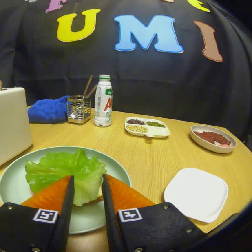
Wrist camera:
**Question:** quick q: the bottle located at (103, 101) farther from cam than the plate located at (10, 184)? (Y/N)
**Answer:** Y

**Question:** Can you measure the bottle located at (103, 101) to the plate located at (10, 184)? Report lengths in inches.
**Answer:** 15.2in

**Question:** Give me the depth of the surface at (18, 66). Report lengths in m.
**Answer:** 0.667m

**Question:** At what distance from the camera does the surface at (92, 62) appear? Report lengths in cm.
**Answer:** 62.6cm

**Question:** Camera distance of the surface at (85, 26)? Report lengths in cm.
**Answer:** 54.2cm

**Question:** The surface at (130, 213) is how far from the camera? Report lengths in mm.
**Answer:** 67mm

